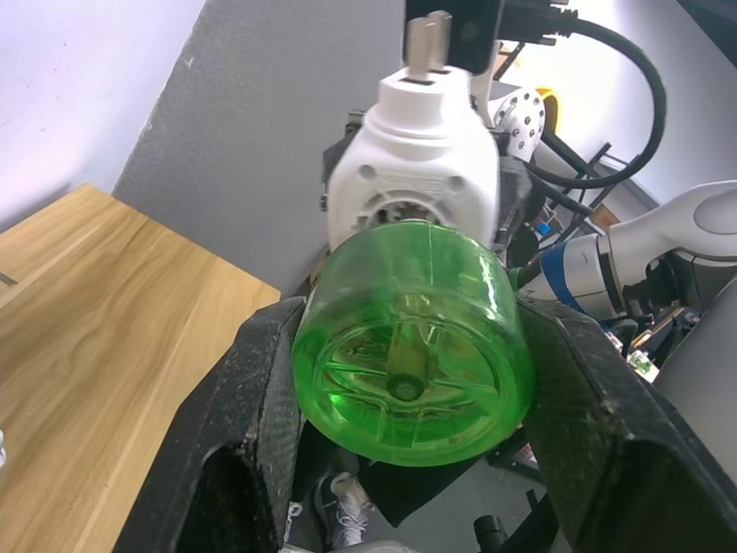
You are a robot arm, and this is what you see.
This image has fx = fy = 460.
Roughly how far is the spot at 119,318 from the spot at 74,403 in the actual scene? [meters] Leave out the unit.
0.10
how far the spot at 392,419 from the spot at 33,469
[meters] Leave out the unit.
0.31
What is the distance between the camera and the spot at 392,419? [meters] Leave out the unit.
0.09
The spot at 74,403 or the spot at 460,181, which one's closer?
spot at 460,181
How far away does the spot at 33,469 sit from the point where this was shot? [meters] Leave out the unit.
0.29
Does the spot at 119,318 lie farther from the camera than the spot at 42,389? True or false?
True.
